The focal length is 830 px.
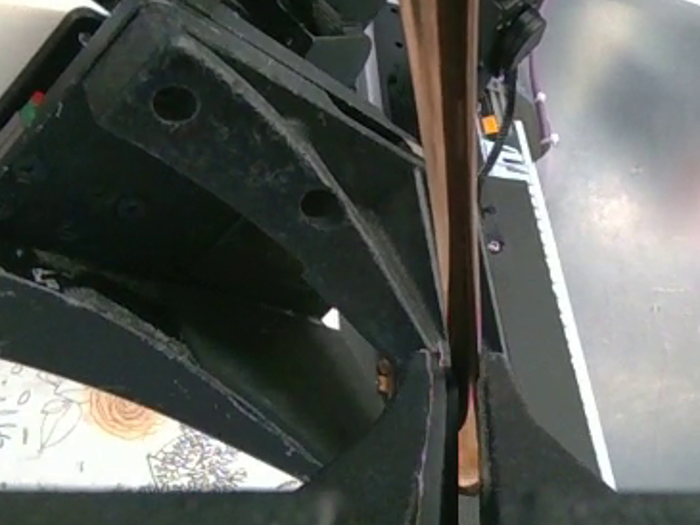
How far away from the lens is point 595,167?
0.643 meters

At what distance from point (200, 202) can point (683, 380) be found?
1.487ft

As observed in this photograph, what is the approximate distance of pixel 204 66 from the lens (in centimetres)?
14.3

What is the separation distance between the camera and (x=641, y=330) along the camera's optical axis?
0.556 metres

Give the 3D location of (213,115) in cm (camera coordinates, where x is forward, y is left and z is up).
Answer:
(14.8, 2.3, 2.5)

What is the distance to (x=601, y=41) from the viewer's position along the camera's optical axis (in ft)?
2.481

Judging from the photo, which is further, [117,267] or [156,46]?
[117,267]

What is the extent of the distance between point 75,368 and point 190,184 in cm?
4.3

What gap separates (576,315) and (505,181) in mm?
115

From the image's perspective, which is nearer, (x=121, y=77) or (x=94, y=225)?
(x=121, y=77)

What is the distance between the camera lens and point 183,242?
7.41 inches

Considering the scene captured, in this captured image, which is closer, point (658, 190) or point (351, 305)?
point (351, 305)

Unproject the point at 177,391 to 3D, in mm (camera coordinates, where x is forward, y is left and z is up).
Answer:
(177, 35, -27)

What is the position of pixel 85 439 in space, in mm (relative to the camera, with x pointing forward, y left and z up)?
(407, 121, -83)

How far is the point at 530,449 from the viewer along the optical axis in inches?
3.71

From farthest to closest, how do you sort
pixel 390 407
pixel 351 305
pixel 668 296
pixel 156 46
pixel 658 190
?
1. pixel 658 190
2. pixel 668 296
3. pixel 351 305
4. pixel 156 46
5. pixel 390 407

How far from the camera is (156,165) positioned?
0.563ft

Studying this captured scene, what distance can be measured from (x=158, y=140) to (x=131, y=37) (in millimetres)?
18

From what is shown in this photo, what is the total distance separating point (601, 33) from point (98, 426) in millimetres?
585

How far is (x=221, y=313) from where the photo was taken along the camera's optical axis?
197 millimetres

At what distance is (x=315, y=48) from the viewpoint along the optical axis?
0.273 meters

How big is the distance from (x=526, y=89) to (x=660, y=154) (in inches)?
5.28

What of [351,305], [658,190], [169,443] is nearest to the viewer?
[351,305]
